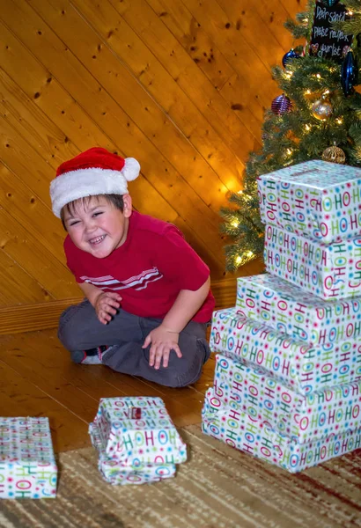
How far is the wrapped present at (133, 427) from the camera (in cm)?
165.7
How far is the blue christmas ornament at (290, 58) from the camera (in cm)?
255.1
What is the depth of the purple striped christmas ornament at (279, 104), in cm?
259.6
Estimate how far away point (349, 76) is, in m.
2.137
